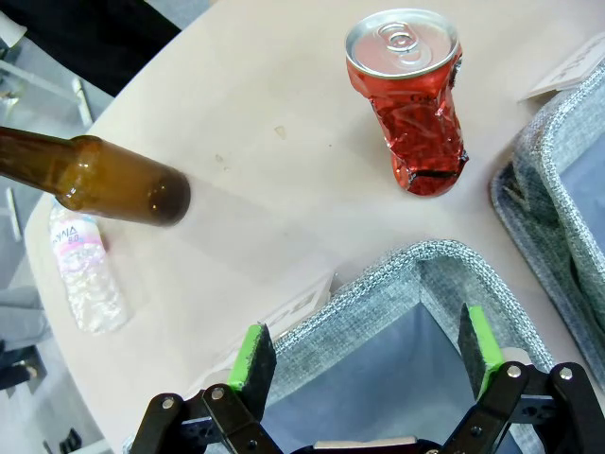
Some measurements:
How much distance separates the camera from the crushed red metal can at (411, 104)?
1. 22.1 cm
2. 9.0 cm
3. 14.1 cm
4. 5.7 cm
3
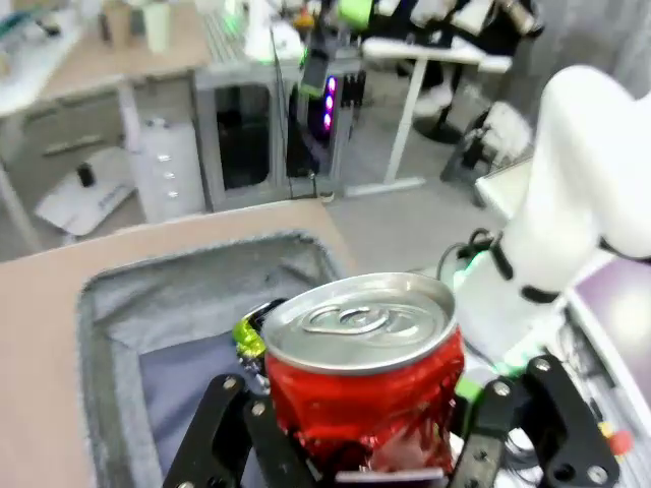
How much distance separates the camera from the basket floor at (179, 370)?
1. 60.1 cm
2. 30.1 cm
2
